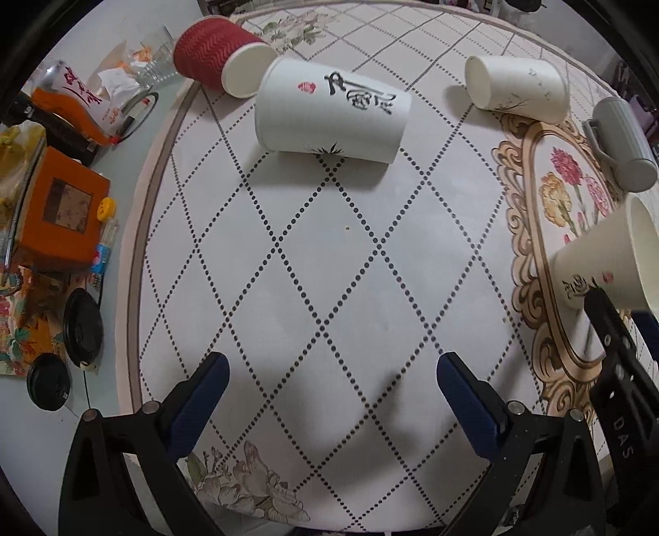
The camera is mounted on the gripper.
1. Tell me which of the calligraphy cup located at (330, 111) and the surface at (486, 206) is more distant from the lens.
surface at (486, 206)
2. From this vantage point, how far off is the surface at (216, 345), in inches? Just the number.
6.4
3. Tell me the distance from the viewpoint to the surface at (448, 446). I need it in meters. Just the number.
0.134
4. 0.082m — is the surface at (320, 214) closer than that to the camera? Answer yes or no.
No.
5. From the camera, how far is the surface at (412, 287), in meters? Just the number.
0.153
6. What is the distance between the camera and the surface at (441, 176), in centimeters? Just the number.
16.0
